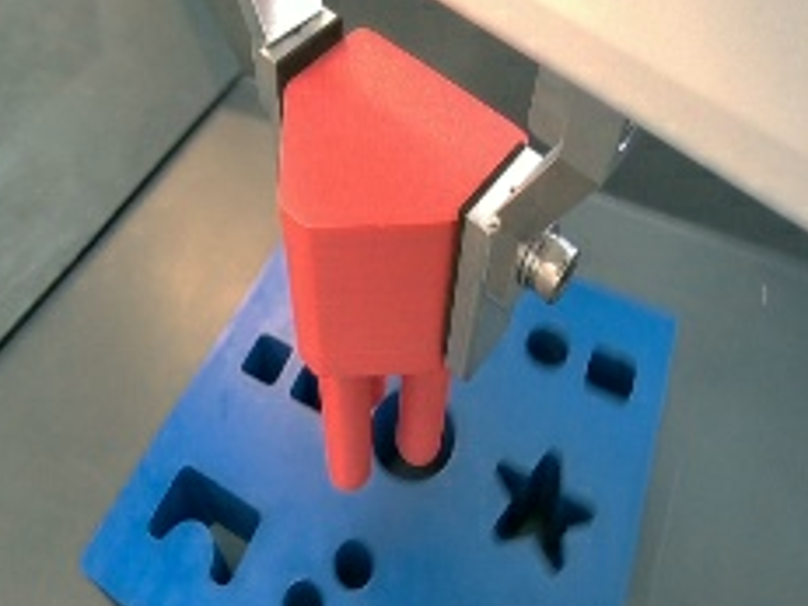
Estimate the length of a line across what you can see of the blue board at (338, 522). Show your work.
Real span: about 23.4 cm
Edges: (131, 483), (629, 579)
Apparent span = sqrt((629 - 131)^2 + (579 - 483)^2) = 507 px
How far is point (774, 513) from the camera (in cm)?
28.8
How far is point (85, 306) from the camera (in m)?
0.407
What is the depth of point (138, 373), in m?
0.372
